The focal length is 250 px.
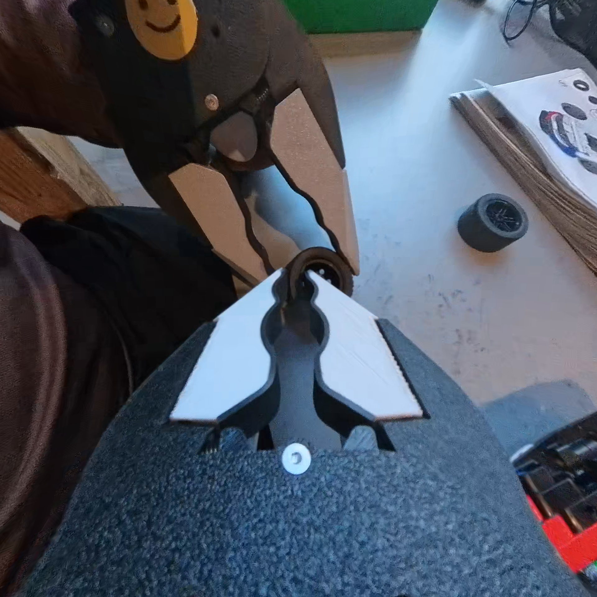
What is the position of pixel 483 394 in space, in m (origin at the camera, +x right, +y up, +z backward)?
(0.123, -0.064, -0.167)

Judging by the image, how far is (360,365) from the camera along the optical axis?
7.8 cm

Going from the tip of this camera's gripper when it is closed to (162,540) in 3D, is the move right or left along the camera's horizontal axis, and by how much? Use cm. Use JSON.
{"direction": "left", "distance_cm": 2.2}

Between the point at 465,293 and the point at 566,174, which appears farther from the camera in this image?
the point at 566,174

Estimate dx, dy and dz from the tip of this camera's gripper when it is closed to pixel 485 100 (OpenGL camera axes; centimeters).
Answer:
(18.7, 18.4, -9.7)

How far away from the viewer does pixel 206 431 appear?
0.060m

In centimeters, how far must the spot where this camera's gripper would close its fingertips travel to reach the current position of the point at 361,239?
7.5

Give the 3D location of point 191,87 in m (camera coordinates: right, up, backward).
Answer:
(-0.046, 0.091, -0.108)

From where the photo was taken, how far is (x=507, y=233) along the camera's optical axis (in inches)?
7.39

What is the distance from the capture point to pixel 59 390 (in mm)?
163

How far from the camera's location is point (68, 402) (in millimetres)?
167

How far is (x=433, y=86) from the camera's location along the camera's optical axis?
0.271 meters

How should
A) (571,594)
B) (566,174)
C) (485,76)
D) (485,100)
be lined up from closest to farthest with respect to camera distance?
(571,594) → (566,174) → (485,100) → (485,76)

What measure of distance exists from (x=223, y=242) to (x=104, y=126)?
13.5cm

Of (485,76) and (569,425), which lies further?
(485,76)

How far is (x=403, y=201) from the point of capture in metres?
0.215

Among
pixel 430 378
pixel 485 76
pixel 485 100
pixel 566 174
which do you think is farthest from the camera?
pixel 485 76

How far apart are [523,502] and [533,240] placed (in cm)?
24.6

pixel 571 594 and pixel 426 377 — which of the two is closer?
pixel 571 594

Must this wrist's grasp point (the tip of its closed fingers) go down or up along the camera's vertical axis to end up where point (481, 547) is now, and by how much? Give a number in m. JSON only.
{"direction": "down", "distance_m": 0.055}

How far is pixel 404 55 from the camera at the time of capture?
283 mm

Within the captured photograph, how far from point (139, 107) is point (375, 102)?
0.771ft

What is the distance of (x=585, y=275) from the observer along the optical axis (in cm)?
20.8

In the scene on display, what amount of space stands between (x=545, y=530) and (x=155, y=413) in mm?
159

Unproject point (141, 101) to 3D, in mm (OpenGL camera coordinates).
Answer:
(-68, 85, -108)

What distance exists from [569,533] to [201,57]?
0.813ft

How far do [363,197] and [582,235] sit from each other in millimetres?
188
